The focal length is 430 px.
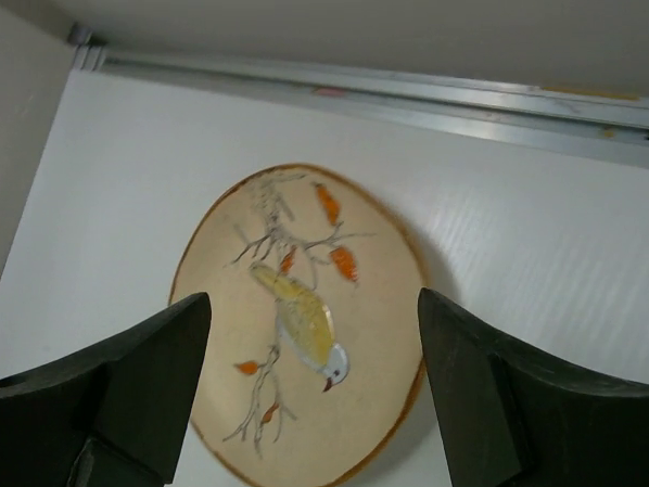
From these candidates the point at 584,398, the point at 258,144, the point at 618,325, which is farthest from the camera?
the point at 258,144

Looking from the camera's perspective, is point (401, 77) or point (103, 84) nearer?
point (401, 77)

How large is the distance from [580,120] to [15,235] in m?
0.62

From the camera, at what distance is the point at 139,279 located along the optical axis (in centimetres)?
38.6

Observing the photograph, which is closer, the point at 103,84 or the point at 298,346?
the point at 298,346

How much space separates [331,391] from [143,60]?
0.41 metres

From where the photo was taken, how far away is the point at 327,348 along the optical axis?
259 mm

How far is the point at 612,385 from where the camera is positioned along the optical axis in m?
0.07

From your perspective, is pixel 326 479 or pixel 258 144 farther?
pixel 258 144

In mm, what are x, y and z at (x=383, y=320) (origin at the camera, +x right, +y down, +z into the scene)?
(33, 43, 239)

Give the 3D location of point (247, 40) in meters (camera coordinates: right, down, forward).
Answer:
(-0.066, -0.174, 0.368)

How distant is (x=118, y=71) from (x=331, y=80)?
30.2 cm

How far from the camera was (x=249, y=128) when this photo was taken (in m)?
0.35

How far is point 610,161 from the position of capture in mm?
213

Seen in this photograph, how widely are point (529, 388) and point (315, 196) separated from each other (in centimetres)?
21.9

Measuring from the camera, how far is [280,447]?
25.8 centimetres

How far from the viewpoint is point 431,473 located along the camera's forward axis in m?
0.22

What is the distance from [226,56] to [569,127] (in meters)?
0.30

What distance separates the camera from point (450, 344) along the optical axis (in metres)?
0.11

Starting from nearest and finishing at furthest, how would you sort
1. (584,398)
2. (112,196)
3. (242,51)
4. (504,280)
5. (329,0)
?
(584,398) → (504,280) → (329,0) → (242,51) → (112,196)

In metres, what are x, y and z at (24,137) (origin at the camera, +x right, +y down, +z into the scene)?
(-0.385, -0.137, 0.549)

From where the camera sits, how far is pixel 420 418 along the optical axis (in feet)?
0.76

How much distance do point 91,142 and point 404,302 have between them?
41.8 cm
